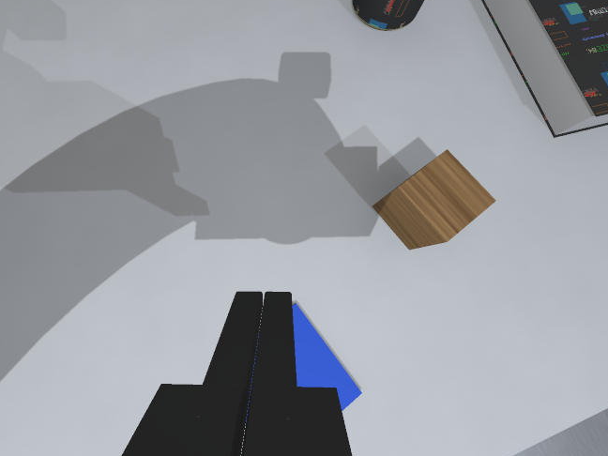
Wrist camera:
**Question:** What is the distance that the fingertips are from the cube at pixel (x=433, y=203)?
**Answer:** The gap between the jaw tips and the cube at pixel (x=433, y=203) is about 126mm.

**Question:** What is the distance that the fingertips are from pixel (x=443, y=220)?
**Answer:** The gap between the jaw tips and pixel (x=443, y=220) is about 126mm.

**Question:** What is the distance that the fingertips are from the book?
**Answer:** The gap between the jaw tips and the book is about 322mm.

**Question:** What is the distance that the fingertips are from pixel (x=133, y=415)?
**Answer:** The gap between the jaw tips and pixel (x=133, y=415) is about 141mm.

**Question:** What is the distance that the fingertips are from pixel (x=463, y=429)?
**Answer:** The gap between the jaw tips and pixel (x=463, y=429) is about 182mm.

